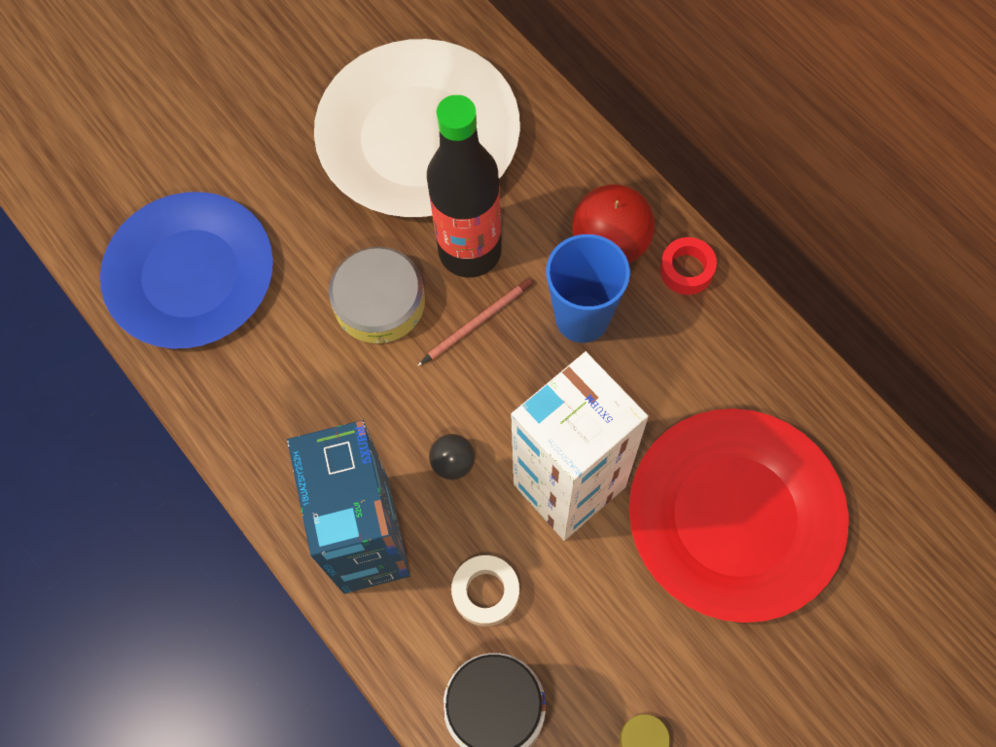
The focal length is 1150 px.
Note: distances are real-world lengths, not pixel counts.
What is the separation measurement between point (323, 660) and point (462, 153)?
0.947 m

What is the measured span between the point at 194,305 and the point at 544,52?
26.66 inches

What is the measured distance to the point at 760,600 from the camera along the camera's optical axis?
0.956 metres

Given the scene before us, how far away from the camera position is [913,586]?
969mm

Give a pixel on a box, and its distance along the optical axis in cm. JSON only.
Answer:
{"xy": [347, 507], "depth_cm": 83.6}

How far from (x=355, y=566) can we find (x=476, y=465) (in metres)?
0.167

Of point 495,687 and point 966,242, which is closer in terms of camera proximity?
point 495,687

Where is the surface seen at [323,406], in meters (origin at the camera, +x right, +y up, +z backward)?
(-0.157, -0.029, -1.036)

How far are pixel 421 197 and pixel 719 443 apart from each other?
0.360 metres

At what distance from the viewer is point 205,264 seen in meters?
1.084

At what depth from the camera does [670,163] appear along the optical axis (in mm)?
1429

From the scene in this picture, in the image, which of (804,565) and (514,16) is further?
(514,16)

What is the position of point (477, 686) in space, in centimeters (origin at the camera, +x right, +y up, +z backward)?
(-1.5, -23.1, -85.4)

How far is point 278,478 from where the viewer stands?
101.4 centimetres

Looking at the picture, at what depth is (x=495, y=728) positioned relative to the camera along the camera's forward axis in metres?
0.843

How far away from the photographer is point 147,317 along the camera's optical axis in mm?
1059

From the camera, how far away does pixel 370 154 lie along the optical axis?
44.14 inches

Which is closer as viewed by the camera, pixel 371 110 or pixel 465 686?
pixel 465 686
